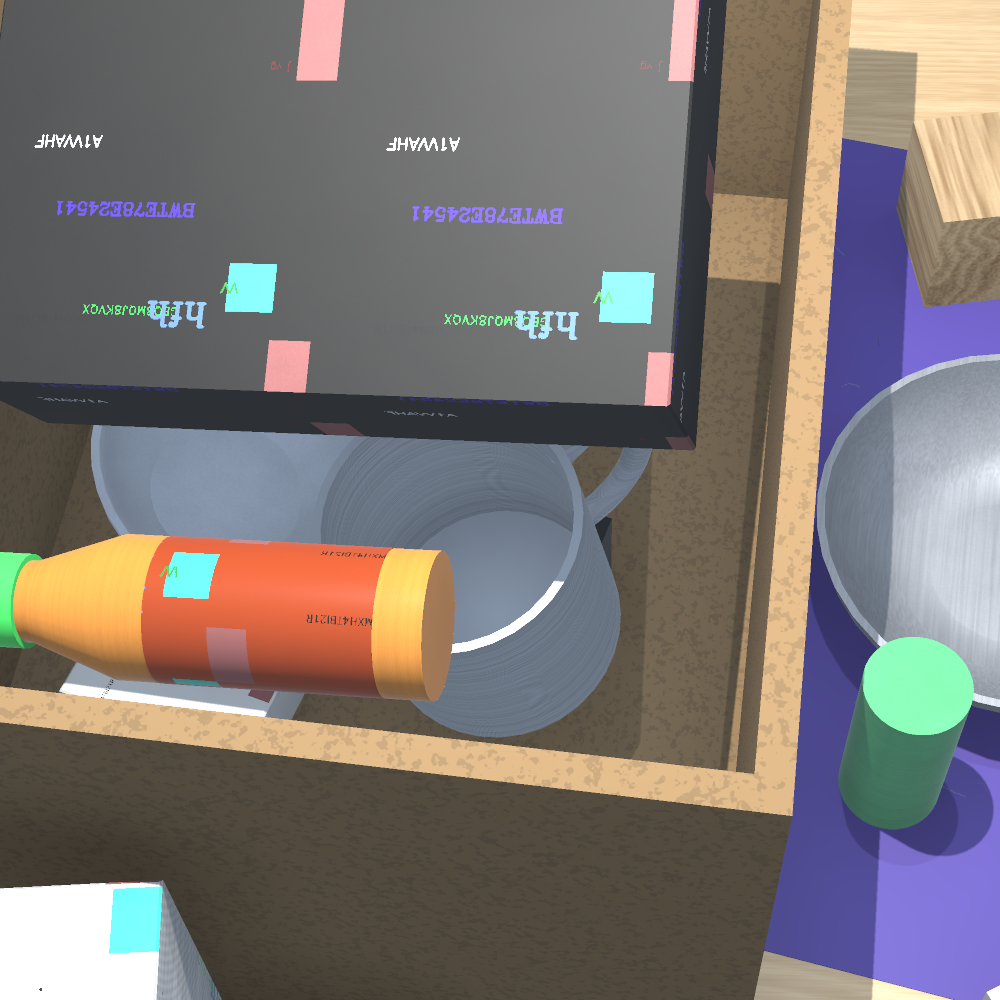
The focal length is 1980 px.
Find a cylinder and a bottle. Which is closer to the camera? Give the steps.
Cylinder: at (904, 731), depth: about 65.8 cm
Bottle: at (240, 614), depth: about 59.1 cm
Comparison: 59.1 < 65.8
Closer to the camera: bottle
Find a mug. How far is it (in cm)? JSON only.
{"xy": [495, 564], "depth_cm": 73.8}
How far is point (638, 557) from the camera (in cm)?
78.6
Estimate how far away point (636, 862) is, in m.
0.533
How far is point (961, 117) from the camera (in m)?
0.833
